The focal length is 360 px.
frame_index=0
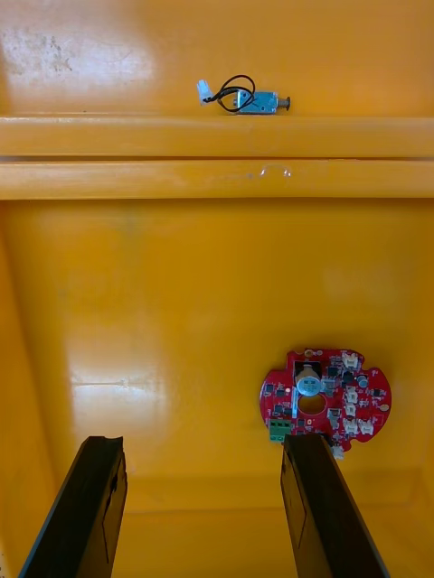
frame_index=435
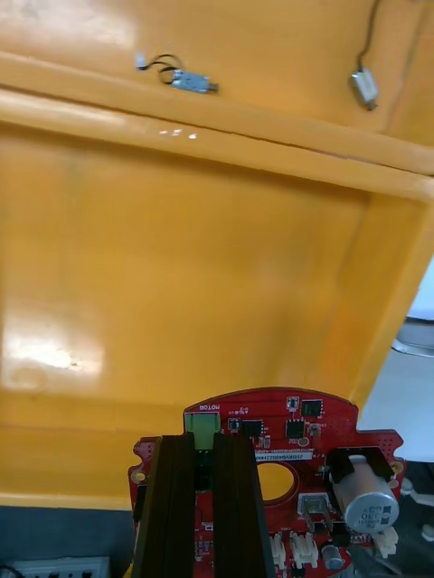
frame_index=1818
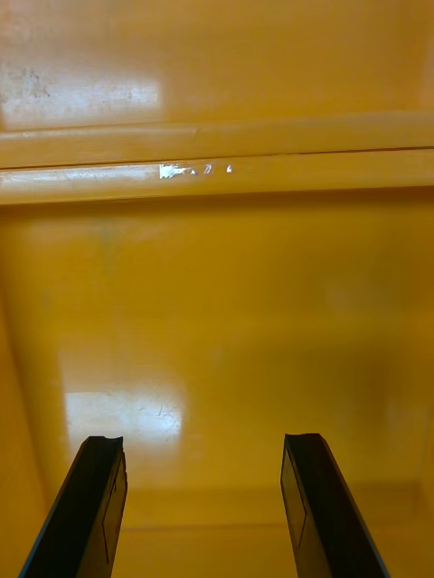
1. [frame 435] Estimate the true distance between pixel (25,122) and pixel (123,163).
7.6 centimeters.
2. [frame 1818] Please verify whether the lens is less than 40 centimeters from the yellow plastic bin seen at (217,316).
Yep.
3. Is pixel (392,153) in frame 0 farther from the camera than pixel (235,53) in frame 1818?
Nope.
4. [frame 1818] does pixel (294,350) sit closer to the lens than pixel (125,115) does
Nope.
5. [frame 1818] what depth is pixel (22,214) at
22.2 centimeters.
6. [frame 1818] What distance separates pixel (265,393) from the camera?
25.4 centimeters.
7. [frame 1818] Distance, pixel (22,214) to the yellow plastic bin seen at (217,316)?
14.0 centimeters.
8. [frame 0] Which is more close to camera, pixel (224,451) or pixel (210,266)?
Pixel (210,266).
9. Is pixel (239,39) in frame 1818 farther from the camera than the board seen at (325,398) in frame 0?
Nope.
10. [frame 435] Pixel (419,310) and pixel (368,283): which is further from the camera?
Pixel (419,310).
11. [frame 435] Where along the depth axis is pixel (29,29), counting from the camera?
21.6 centimeters.
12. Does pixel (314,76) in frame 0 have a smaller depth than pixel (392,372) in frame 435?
Yep.
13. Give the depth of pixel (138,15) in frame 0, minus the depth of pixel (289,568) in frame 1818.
-8.4 centimeters.
